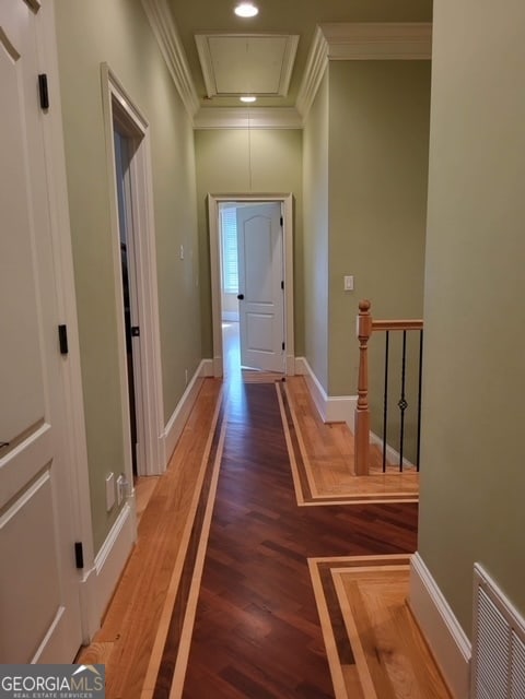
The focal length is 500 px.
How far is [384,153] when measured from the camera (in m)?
4.00

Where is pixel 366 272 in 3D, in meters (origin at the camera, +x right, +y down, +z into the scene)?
(0.87, -0.64, 4.12)

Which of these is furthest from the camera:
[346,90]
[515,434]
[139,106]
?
[346,90]

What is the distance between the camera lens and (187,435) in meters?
4.03

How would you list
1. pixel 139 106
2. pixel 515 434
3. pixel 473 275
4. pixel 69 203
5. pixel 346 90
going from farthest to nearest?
pixel 346 90
pixel 139 106
pixel 69 203
pixel 473 275
pixel 515 434

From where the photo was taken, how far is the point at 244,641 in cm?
179

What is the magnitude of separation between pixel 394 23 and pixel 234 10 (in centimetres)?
119

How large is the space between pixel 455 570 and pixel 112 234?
190 cm

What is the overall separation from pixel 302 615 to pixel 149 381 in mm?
1696

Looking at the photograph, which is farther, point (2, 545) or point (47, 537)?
point (47, 537)

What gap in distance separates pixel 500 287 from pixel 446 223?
16.5 inches

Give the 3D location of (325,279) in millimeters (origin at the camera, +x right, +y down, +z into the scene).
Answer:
(540, -605, 4258)

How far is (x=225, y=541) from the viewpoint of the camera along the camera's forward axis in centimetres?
246

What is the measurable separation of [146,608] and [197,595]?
0.69 feet

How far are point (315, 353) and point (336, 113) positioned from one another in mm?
2187

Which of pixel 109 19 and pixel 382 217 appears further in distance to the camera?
pixel 382 217

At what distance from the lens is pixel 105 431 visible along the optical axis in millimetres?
2086

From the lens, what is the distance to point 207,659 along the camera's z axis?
1711 mm

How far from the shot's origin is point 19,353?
1.34 meters

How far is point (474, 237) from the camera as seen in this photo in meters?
1.38

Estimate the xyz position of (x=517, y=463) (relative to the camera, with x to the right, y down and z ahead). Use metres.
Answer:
(0.60, 0.27, 1.16)

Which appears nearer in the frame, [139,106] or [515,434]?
[515,434]

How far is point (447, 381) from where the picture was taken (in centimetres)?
158
